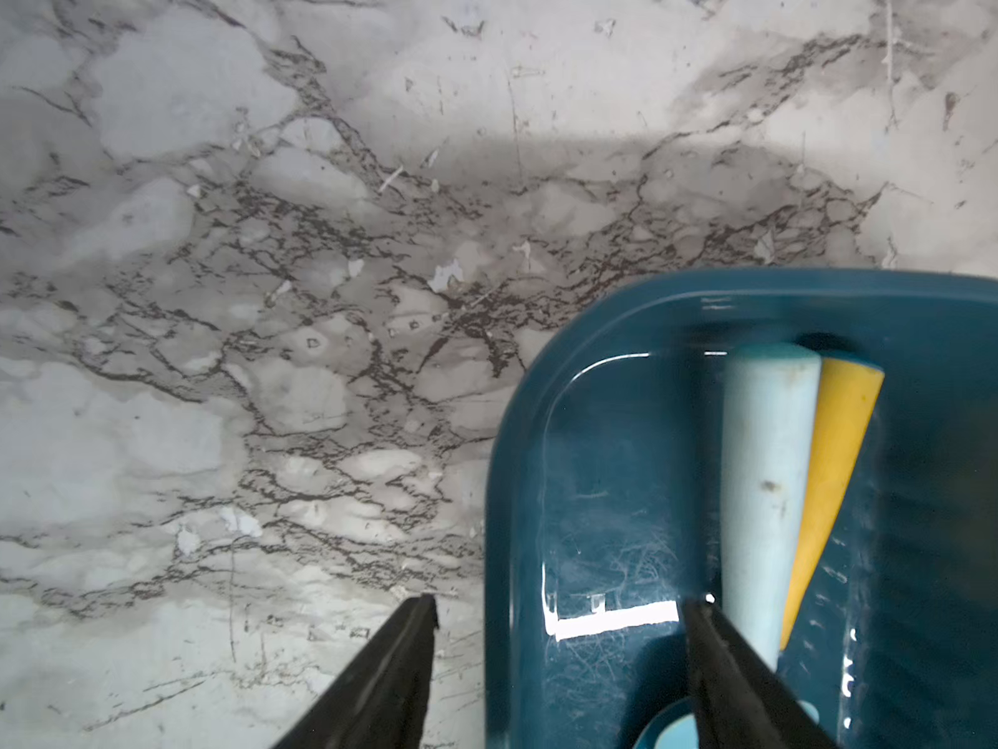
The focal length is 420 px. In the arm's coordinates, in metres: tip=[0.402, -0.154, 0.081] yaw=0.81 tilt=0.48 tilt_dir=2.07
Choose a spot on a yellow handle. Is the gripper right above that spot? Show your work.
Yellow handle: pixel (852, 381)
Spot straight below the gripper: (531, 527)
Gap right in the picture ≈ 0.107 m
Gap up in the picture ≈ 0.050 m
Picture right, in the arm's axes = (cos(yaw), sin(yaw)) = (cos(0.81), sin(0.81)) = (0.689, 0.724)
Picture up, in the arm's axes = (-sin(yaw), cos(yaw)) = (-0.724, 0.689)
Move = gap right × picture right + gap up × picture up = 0.107 × (0.689, 0.724) + 0.050 × (-0.724, 0.689) = (0.038, 0.112) m
New position = tip + move = (0.402, -0.154) + (0.038, 0.112) = (0.440, -0.042) m
Distance to move = √(0.038² + 0.112²) = 0.118 m
Lined up (within 0.02 m)? 0.118 ≥ 0.02, so no
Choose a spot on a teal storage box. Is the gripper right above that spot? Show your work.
Teal storage box: pixel (947, 643)
Spot straight below the gripper: (531, 527)
Gap right in the picture ≈ 0.152 m
Gap up in the picture ≈ -0.041 m
Picture right, in the arm's axes = (cos(yaw), sin(yaw)) = (cos(0.81), sin(0.81)) = (0.689, 0.724)
Picture up, in the arm's axes = (-sin(yaw), cos(yaw)) = (-0.724, 0.689)
Move = gap right × picture right + gap up × picture up = 0.152 × (0.689, 0.724) + (-0.041) × (-0.724, 0.689) = (0.134, 0.082) m
New position = tip + move = (0.402, -0.154) + (0.134, 0.082) = (0.536, -0.072) m
Distance to move = √(0.134² + 0.082²) = 0.157 m
Lined up (within 0.02 m)? 0.157 ≥ 0.02, so no
